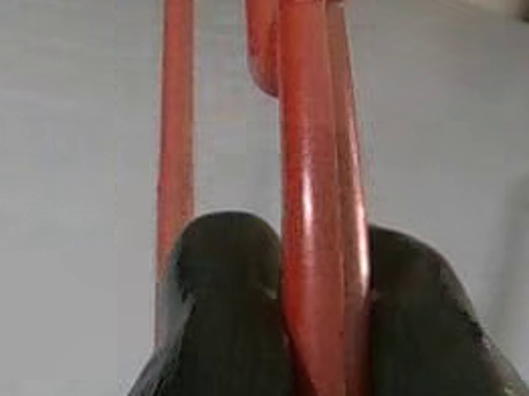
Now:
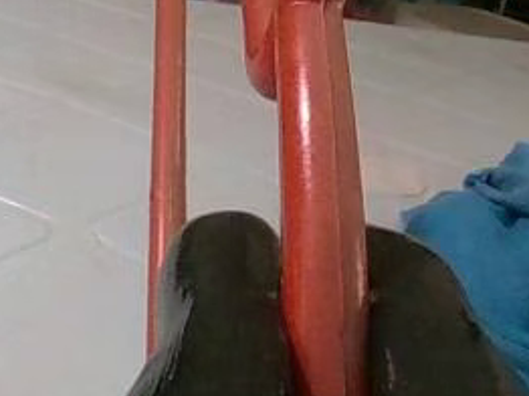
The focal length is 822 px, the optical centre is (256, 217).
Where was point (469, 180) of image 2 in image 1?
hidden
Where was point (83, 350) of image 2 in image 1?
out of view
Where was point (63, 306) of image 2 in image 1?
out of view
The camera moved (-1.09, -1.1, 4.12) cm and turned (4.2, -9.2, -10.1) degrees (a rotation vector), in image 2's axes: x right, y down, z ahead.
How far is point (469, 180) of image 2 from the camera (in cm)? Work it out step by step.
In image 1: hidden, so can't triangulate
Estimated depth ≈ 34.7 cm
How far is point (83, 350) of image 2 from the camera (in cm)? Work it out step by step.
In image 1: out of view, so can't triangulate
Estimated depth ≈ 26.1 cm
